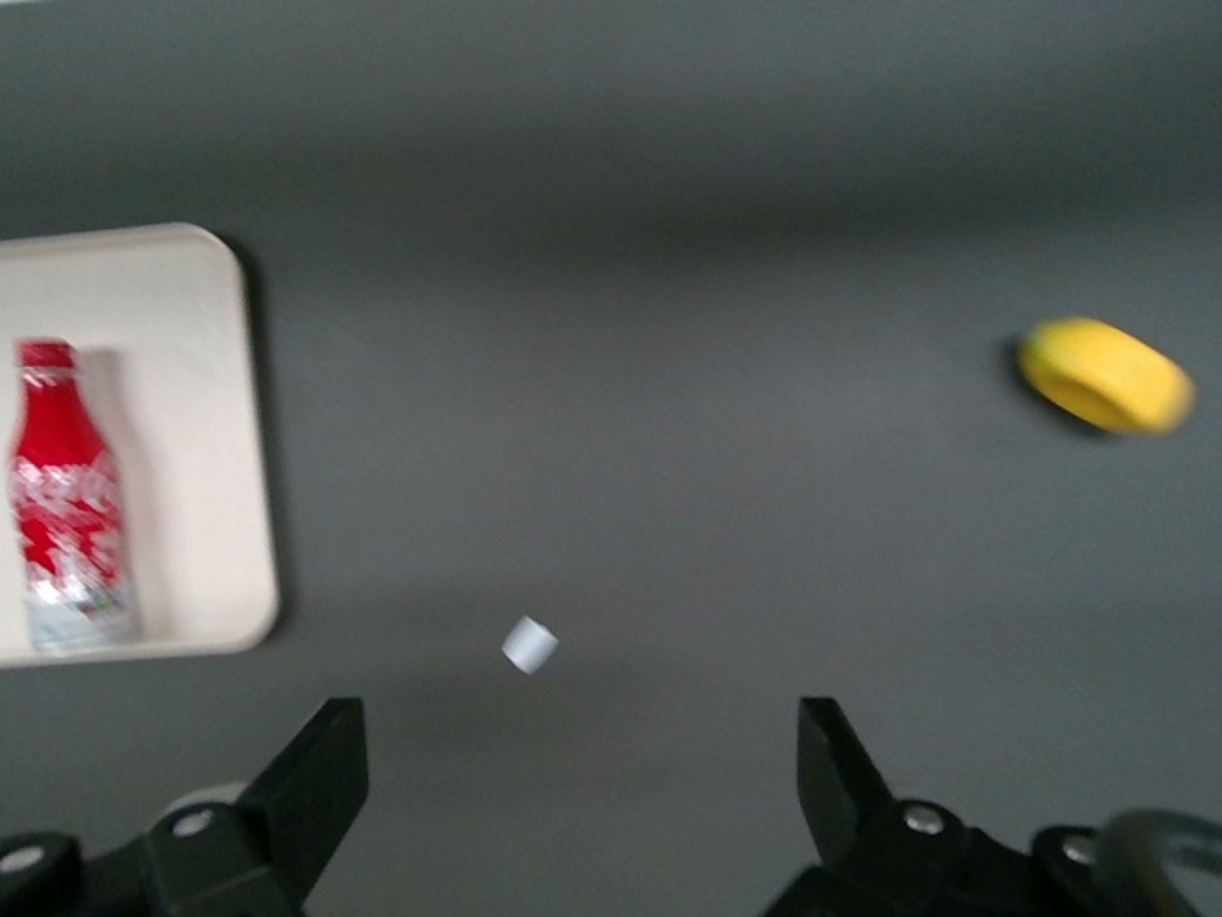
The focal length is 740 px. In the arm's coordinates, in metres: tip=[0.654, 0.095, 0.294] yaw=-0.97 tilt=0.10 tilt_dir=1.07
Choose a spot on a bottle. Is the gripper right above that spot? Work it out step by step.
Bottle: pixel (62, 469)
Going straight down, the gripper lands at: (629, 524)
Gap right in the picture: about -0.345 m
Gap up in the picture: about 0.043 m
Picture right, in the arm's axes = (cos(yaw), sin(yaw)) = (cos(-0.97), sin(-0.97)) = (0.565, -0.825)
Picture up, in the arm's axes = (-sin(yaw), cos(yaw)) = (0.825, 0.565)
Move = gap right * picture right + gap up * picture up = -0.345 * (0.565, -0.825) + 0.043 * (0.825, 0.565) = (-0.159, 0.309) m
Target = tip + move = (0.654, 0.095) + (-0.159, 0.309) = (0.495, 0.404) m
Length of the move = sqrt((-0.159)^2 + 0.309^2) = 0.348 m
Lined up (within 0.02 m)? 0.348 >= 0.02, so no
